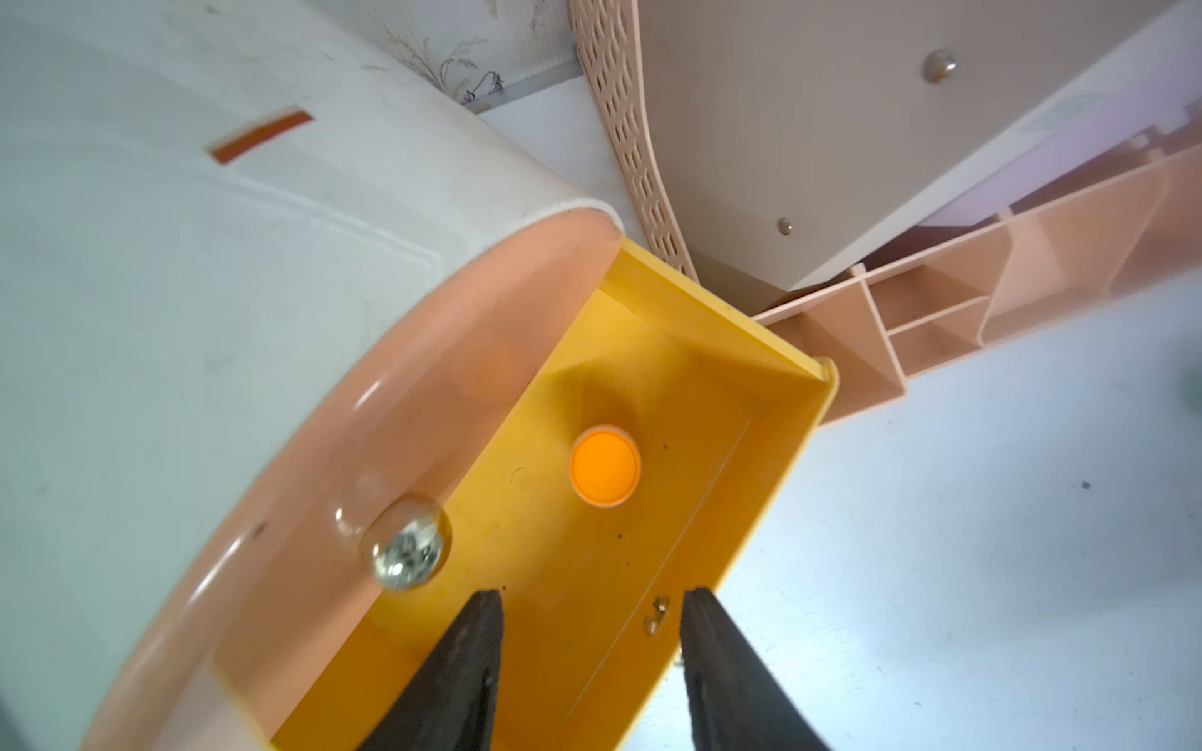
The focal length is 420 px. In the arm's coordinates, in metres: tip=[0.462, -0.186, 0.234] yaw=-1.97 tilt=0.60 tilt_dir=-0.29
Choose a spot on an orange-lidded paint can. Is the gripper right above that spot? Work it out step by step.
Orange-lidded paint can: at (605, 466)
Where the gripper would land: (612, 507)
Offset right in the image ~ -0.002 m
Offset up in the image ~ 0.023 m
Image right, in the arm's axes = (cos(yaw), sin(yaw)) = (cos(-1.97), sin(-1.97)) = (-0.389, -0.921)
Image up, in the arm's axes = (-sin(yaw), cos(yaw)) = (0.921, -0.389)
Move = offset right * image right + offset up * image up = -0.002 * (-0.389, -0.921) + 0.023 * (0.921, -0.389) = (0.022, -0.007) m
Target = tip + move = (0.462, -0.186) + (0.022, -0.007) = (0.484, -0.193) m
Distance to move = sqrt(0.022**2 + (-0.007)**2) = 0.023 m
Lined up (within 0.02 m)? 0.023 >= 0.02, so no
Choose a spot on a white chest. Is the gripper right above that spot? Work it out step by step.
White chest: at (195, 260)
Where the gripper would land: (612, 507)
Offset right in the image ~ -0.079 m
Offset up in the image ~ 0.071 m
Image right, in the arm's axes = (cos(yaw), sin(yaw)) = (cos(-1.97), sin(-1.97)) = (-0.389, -0.921)
Image up, in the arm's axes = (-sin(yaw), cos(yaw)) = (0.921, -0.389)
Move = offset right * image right + offset up * image up = -0.079 * (-0.389, -0.921) + 0.071 * (0.921, -0.389) = (0.096, 0.045) m
Target = tip + move = (0.462, -0.186) + (0.096, 0.045) = (0.558, -0.141) m
Distance to move = sqrt(0.096**2 + 0.045**2) = 0.106 m
Lined up (within 0.02 m)? 0.106 >= 0.02, so no
